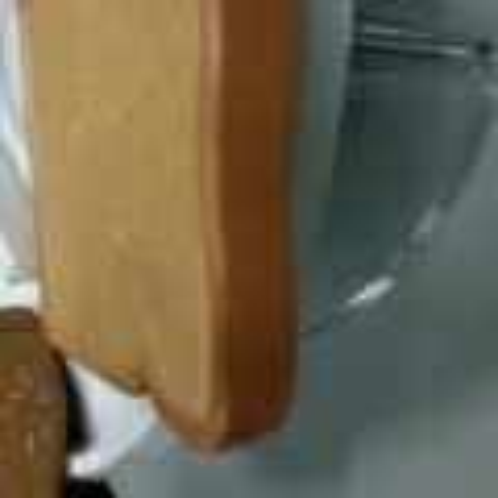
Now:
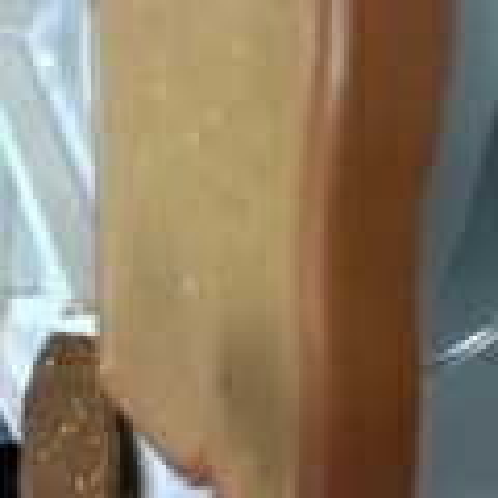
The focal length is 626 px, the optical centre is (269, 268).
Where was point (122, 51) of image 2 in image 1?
[49, 48]
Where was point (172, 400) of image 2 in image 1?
[112, 331]
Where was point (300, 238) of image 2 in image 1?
[199, 179]
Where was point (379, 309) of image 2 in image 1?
[259, 228]
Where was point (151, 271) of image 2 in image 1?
[87, 230]
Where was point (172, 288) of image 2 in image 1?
[106, 239]
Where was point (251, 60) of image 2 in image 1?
[155, 51]
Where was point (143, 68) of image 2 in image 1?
[69, 61]
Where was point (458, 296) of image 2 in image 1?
[357, 255]
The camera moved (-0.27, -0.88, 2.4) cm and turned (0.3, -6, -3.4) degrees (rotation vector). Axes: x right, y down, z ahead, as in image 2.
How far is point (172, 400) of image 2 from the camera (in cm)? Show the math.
Match in image 1: (112, 331)
Lens distortion: small
Without the rotation = (112, 331) rotated by (-0.3, 6, 3.4) degrees = (177, 326)
Disparity in y = 326 - 400 = -74 px
Pixels from centre = 326 - 268 = 58 px
Depth = (focal length * move down - pixels from centre * move ahead) / disparity = (626 * (-0.88) - 58 * 2.4) / (-74) = (-550.88 - 139.2) / (-74) = -690.08 / (-74) = 9.3 cm
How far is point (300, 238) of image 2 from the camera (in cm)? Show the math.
Match in image 1: (199, 179)
Lens distortion: small
Without the rotation = (199, 179) rotated by (-0.3, 6, 3.4) degrees = (270, 181)
Disparity in y = 181 - 238 = -57 px
Pixels from centre = 181 - 268 = -87 px
Depth = (focal length * move down - pixels from centre * move ahead) / disparity = (626 * (-0.88) - (-87) * 2.4) / (-57) = (-550.88 - (-208.8)) / (-57) = -342.08 / (-57) = 6.0 cm
